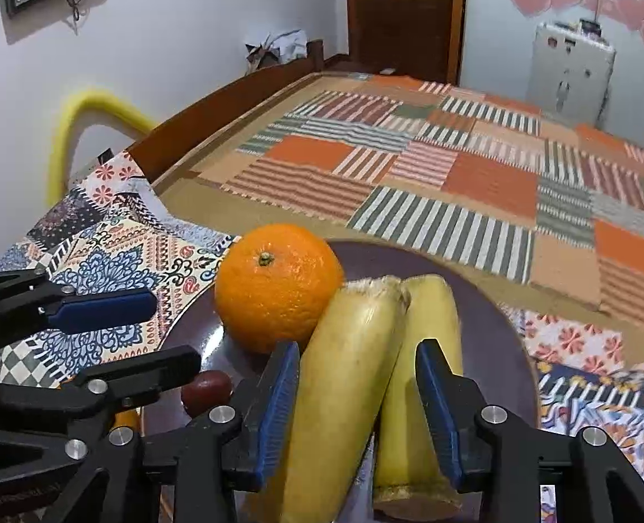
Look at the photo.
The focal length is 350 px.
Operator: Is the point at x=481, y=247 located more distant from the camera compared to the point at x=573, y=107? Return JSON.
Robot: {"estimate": false}
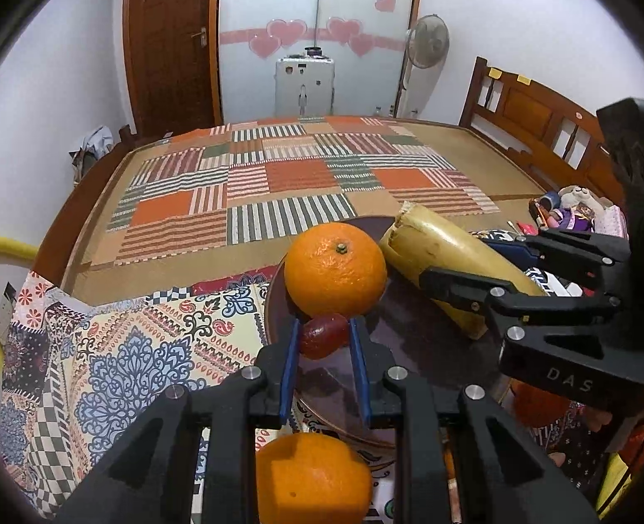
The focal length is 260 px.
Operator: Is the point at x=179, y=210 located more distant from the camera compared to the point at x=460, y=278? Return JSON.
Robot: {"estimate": true}
